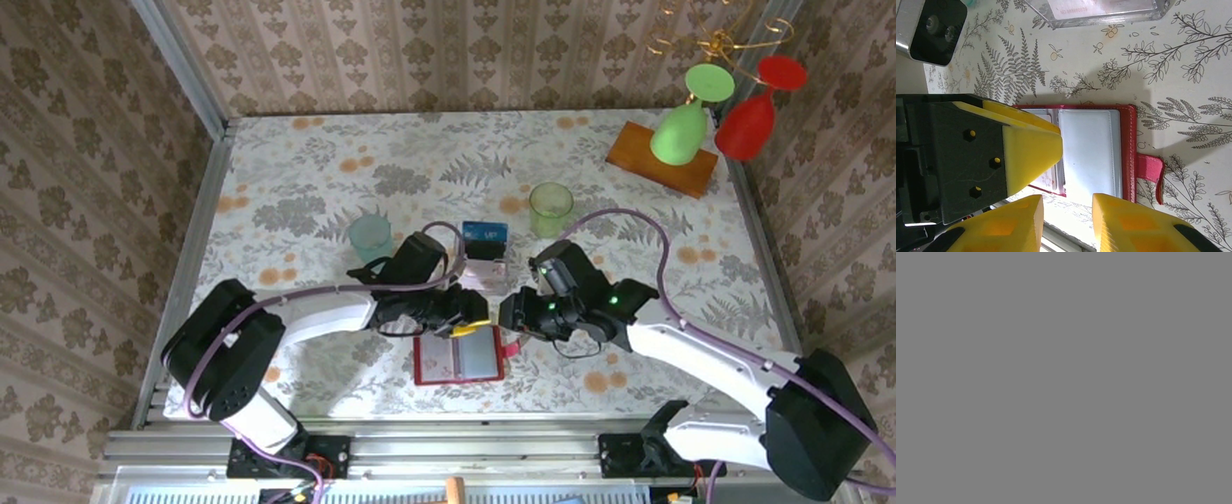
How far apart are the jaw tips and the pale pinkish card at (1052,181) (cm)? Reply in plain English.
That's about 14.2 cm.

